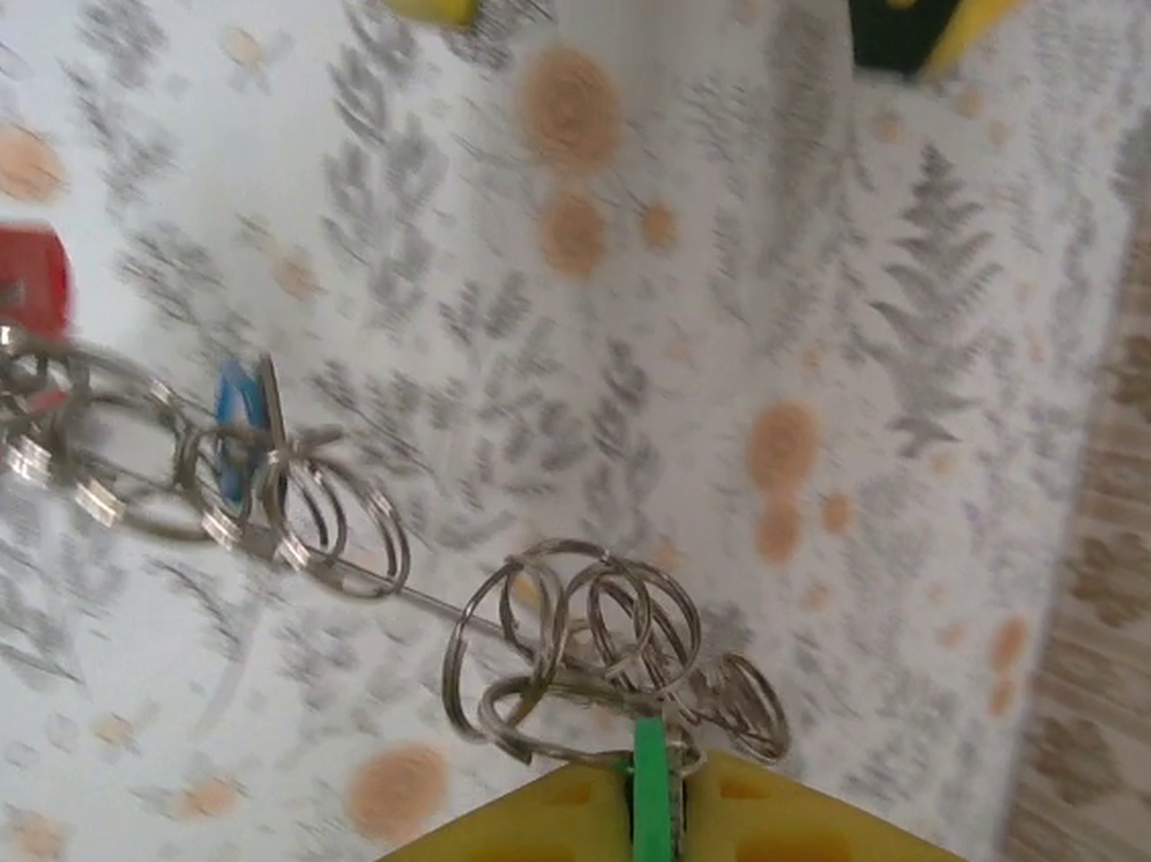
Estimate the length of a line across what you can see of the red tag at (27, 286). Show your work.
Real size: about 2.7 cm
Edges: (27, 227), (27, 329)
Size in the image = 329 - 227 = 102 px
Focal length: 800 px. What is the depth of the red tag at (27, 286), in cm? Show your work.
Depth = focal length * real size / size in the image = 800 * 2.7 / 102 = 21.2 cm
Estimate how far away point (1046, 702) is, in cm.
59.4
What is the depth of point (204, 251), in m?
0.230
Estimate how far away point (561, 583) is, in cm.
31.6
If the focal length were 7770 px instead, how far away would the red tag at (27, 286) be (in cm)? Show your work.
Depth = focal length * real size / size in the image = 7770 * 2.7 / 102 = 205.7 cm
